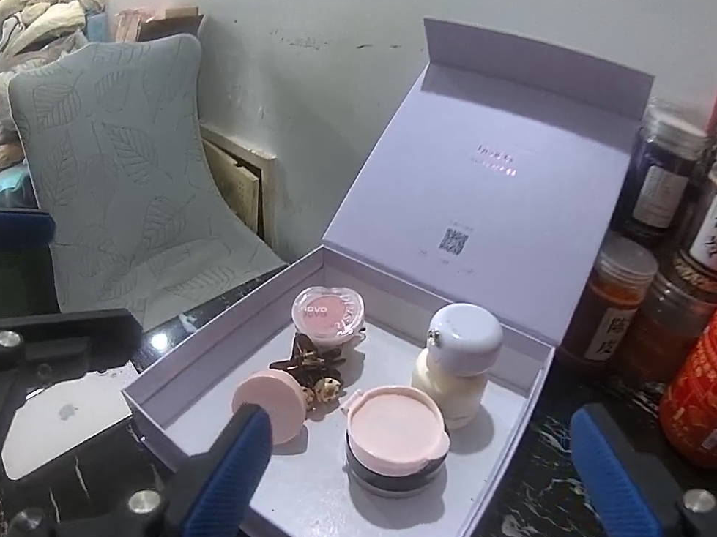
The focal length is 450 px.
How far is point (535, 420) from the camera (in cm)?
35.0
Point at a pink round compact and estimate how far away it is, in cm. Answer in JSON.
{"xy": [275, 392], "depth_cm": 27.9}
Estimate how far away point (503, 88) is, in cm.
40.4
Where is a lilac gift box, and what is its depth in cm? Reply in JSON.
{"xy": [487, 190], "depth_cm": 37.8}
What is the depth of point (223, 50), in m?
0.909
